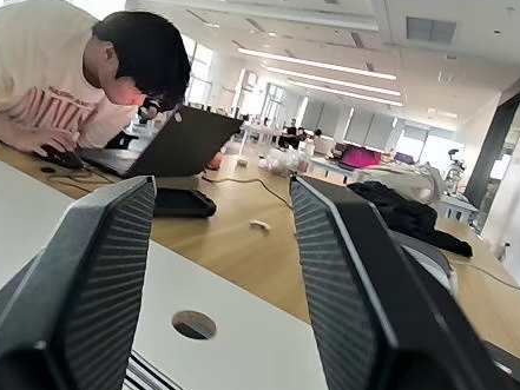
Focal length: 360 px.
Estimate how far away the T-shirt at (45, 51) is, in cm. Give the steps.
Physical size ≈ 32.6 cm
Edges: (22, 124), (63, 0)
Size in the image = √((63 − 22)² + (124 − 0)²) = 131 px
Depth = focal length × physical size ÷ size in the image = 360 × 32.6 ÷ 131 = 89.6 cm
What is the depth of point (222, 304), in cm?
43.1
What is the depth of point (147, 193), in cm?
9.3
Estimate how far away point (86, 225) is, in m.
0.069
